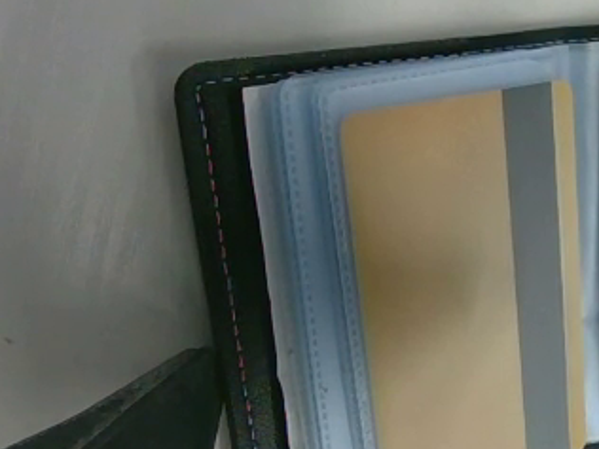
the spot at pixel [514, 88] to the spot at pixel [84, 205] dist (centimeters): 8.1
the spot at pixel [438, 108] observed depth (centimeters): 15.0
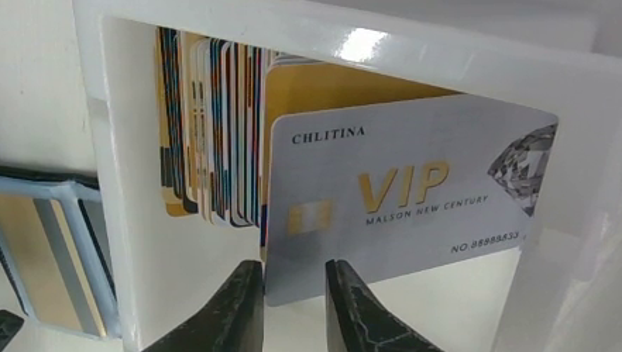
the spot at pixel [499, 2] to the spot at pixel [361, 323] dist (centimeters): 11.1
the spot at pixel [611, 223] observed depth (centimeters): 18.6
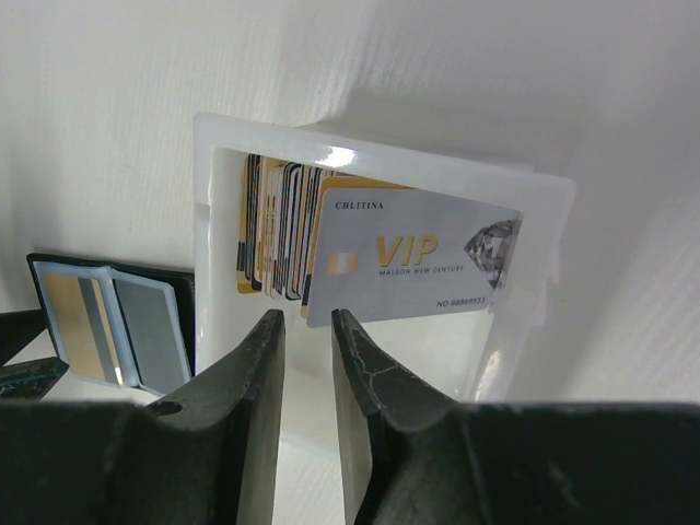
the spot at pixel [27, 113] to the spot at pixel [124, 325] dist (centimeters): 15.3
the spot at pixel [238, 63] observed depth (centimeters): 22.7
